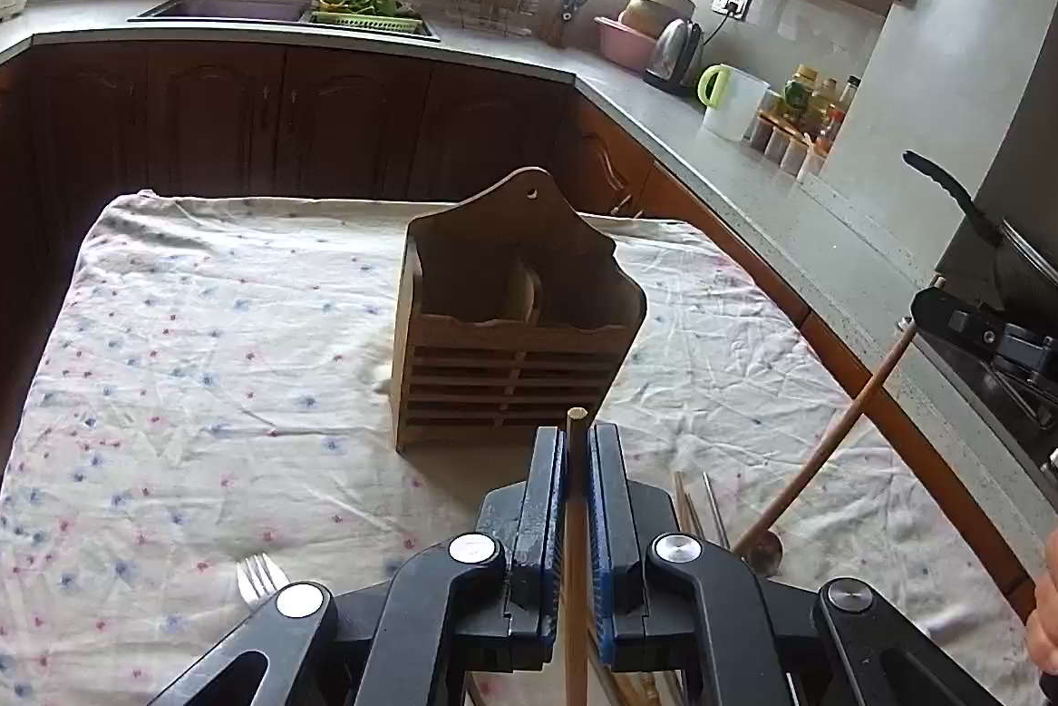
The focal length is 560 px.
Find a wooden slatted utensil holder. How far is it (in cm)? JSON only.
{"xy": [518, 316], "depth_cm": 34.3}
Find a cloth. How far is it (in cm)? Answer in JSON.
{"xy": [206, 418], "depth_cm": 31.9}
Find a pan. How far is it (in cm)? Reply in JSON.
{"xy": [1042, 299], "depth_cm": 53.4}
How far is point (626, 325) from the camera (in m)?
0.358
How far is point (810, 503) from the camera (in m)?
0.430
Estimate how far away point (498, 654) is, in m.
0.064
